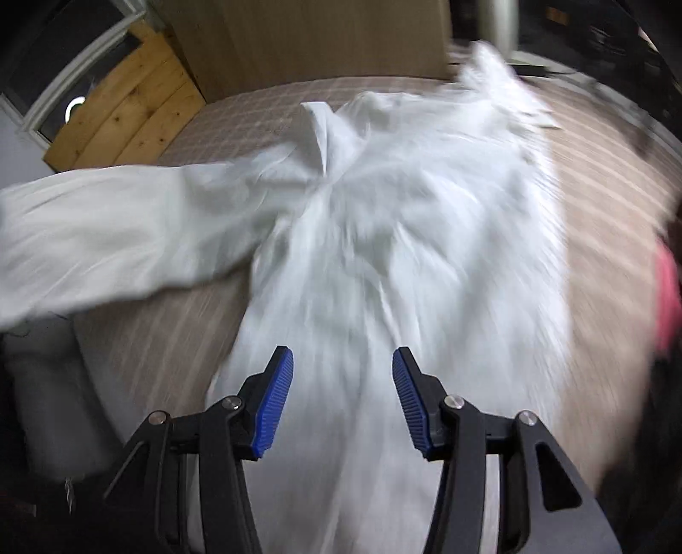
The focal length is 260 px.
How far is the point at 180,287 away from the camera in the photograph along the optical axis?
1.021 feet

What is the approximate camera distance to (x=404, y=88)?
0.31 meters

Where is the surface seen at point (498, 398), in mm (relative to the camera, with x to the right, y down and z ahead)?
(130, 97, 172)

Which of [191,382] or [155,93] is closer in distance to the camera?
[191,382]

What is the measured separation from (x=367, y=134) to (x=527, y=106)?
0.26 metres

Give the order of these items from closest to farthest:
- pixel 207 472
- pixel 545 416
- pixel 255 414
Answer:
1. pixel 207 472
2. pixel 255 414
3. pixel 545 416

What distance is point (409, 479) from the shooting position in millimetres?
170

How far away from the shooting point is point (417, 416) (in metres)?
0.07

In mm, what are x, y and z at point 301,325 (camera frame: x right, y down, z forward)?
(-36, 40, 234)

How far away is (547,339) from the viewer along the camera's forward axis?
171 millimetres

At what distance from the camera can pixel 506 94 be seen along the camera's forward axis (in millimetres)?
258

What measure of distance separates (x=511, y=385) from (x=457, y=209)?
0.17 m

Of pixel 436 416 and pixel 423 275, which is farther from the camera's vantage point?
pixel 423 275

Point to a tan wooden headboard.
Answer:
(307,38)

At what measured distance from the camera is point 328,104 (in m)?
0.34

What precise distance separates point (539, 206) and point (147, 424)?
32.8 cm

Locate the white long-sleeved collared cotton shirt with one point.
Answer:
(383, 222)

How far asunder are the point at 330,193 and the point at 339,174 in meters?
0.03

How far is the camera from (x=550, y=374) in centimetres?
16.1
